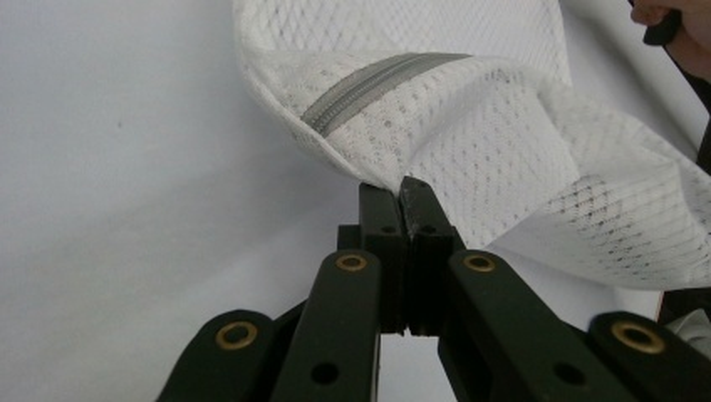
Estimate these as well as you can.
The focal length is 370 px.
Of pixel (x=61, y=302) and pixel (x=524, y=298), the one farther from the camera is pixel (x=61, y=302).
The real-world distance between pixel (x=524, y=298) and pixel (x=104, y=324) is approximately 11.4cm.
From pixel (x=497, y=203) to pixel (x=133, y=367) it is 15.1cm.
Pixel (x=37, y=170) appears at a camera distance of 11.0cm.
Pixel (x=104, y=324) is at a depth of 10.7cm.
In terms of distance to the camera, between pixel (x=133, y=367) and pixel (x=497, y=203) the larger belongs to pixel (x=497, y=203).
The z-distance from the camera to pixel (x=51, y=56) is 12.2cm.
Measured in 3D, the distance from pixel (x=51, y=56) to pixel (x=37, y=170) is 4.1cm.
